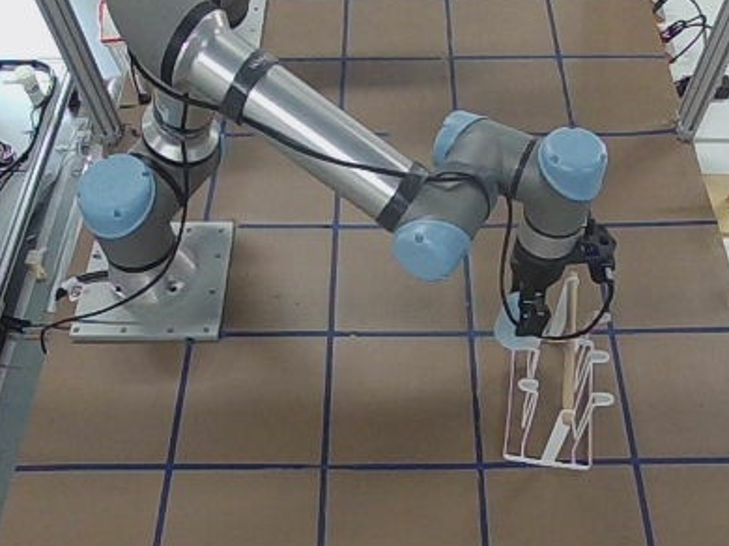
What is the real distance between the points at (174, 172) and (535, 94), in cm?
80.2
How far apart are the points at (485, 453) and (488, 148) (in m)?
0.480
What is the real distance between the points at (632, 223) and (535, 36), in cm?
56.9
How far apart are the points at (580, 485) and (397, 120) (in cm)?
84.4
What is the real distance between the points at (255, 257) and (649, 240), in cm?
72.7
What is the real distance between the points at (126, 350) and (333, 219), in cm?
44.4
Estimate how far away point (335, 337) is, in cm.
117.6
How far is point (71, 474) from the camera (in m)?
1.055
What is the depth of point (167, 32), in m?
0.679
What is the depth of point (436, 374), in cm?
114.0
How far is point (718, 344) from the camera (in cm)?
115.7
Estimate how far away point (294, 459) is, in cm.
106.5
